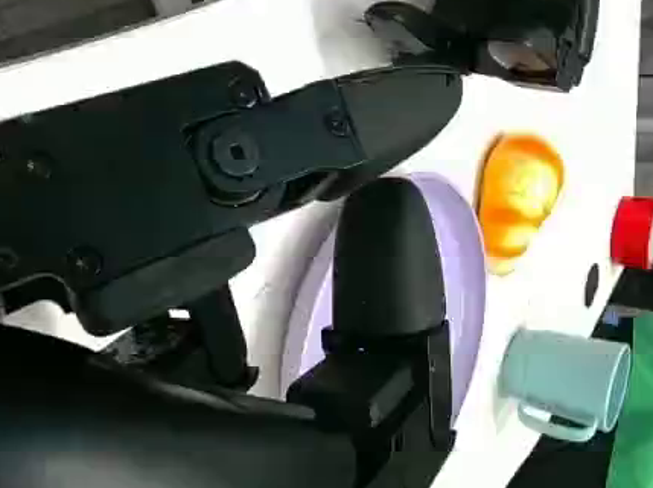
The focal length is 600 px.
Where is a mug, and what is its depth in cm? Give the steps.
Position in the image: (568, 383)
Endpoints: (498, 374), (624, 397)
Span in pixels = √((624 - 498)² + (397 - 374)²) = 128 px
True span ≈ 11.2 cm
Depth = focal length × true span / span in pixels = 600 × 11.2 / 128 = 52.5 cm
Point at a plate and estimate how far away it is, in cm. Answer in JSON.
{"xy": [468, 297], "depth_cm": 40.6}
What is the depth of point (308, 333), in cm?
27.1
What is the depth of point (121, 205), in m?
0.07
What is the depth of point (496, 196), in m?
0.42
